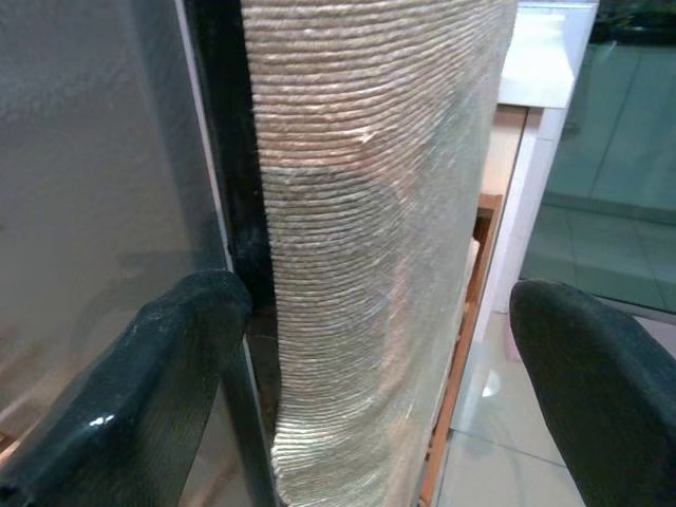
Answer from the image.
pixel x=154, y=105 observed depth: 8.1 cm
pixel x=96, y=30 depth from viewpoint: 7.5 cm
pixel x=184, y=262 z distance from camera: 10.5 cm
depth order pixel x=401, y=258 vs pixel x=281, y=466 - farther: Pixel x=281, y=466
closer to camera (pixel x=149, y=193 vs pixel x=376, y=116): Pixel x=376, y=116
Euclidean pixel x=96, y=30–pixel x=281, y=466: 12.5 cm
spatial distance pixel x=149, y=193 to pixel x=154, y=105: 2.2 cm
